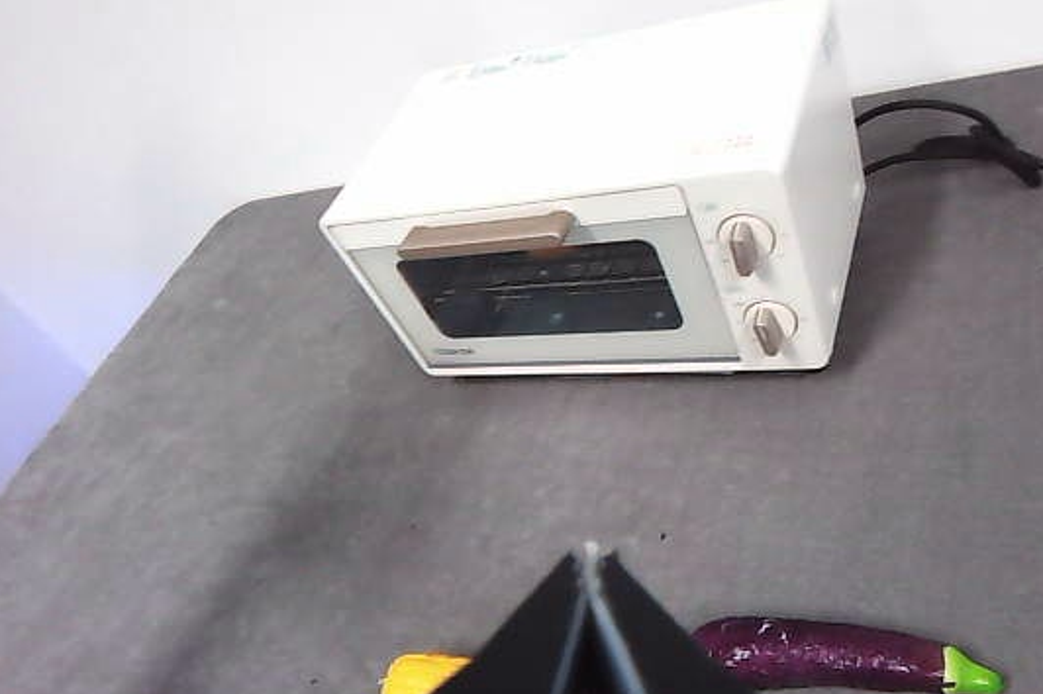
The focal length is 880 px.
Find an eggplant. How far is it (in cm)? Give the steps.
Position in the image: (765, 651)
Edges: (848, 687), (849, 627)
Size in the image = √((849 − 848)² + (687 − 627)²) = 60 px
Real size ≈ 3.3 cm
Distance from the camera = focal length × real size ÷ size in the image = 880 × 3.3 ÷ 60 = 48.4 cm
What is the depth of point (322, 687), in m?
0.64
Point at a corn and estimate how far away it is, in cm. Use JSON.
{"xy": [416, 675], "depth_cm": 56.3}
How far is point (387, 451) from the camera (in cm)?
77.4
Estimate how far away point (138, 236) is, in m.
1.28
